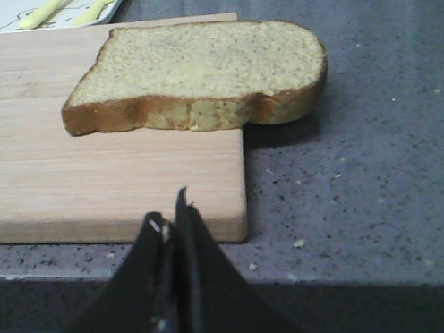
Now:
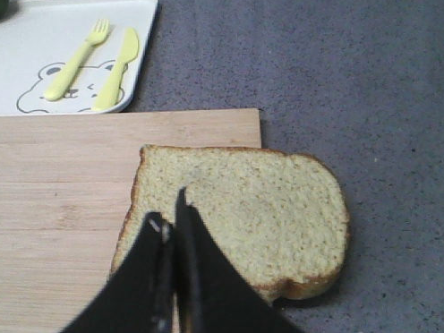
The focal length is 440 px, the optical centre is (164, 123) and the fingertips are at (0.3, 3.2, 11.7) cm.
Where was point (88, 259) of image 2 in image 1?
[45, 114]
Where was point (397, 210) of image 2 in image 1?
[381, 75]
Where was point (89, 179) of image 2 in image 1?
[55, 66]
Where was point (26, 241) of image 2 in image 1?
out of view
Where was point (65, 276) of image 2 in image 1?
[19, 126]
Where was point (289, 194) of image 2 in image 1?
[262, 44]
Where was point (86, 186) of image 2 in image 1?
[52, 70]
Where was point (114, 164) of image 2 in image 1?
[84, 55]
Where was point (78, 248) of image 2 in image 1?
[36, 108]
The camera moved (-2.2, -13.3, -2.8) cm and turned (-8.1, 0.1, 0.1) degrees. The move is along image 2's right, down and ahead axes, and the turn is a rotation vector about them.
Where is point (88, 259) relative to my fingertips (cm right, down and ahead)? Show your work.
In image 1: (45, 114)
Lens distortion: small
Without the rotation = (45, 114) rotated by (8.1, -0.1, -0.1) degrees = (43, 51)
Parallax in y = 51 - 259 = -208 px
Pixels from centre = 51 - 123 = -72 px
Depth = (focal length * move down - pixels from centre * move ahead) / parallax = (440 * (-13.3) - (-72) * (-2.8)) / (-208) = (-5852 - 201.6) / (-208) = -6053.6 / (-208) = 29.1 cm
Right of the camera = (x - centre x) * depth / focal length = (88 - 164) * 29.1 / 440 = -5.0 cm
Down from the camera = (y - centre y) * depth / focal length = (259 - 123) * 29.1 / 440 = 9.0 cm
From the fingertips = (right, down, depth) - fingertips = (-5.0, 9.0, 29.1) - (0.3, 3.2, 11.7) = (-5.3, 5.8, 17.4) cm
Would closing now pinch that exact spot? no
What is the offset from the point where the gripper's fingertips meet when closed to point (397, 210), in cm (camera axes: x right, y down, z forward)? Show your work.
In image 1: (381, 75)
Lens distortion: small
Without the rotation = (381, 75) rotated by (8.1, -0.1, -0.1) degrees = (386, 10)
Parallax in y = 10 - 210 = -200 px
Pixels from centre = 10 - 123 = -113 px
Depth = (focal length * move down - pixels from centre * move ahead) / parallax = (440 * (-13.3) - (-113) * (-2.8)) / (-200) = (-5852 - 316.4) / (-200) = -6168.4 / (-200) = 30.8 cm
Right of the camera: about 16.1 cm
Down from the camera: about 6.1 cm
From the fingertips = (right, down, depth) - fingertips = (16.1, 6.1, 30.8) - (0.3, 3.2, 11.7) = (15.8, 2.9, 19.1) cm
Would closing now pinch that exact spot? no
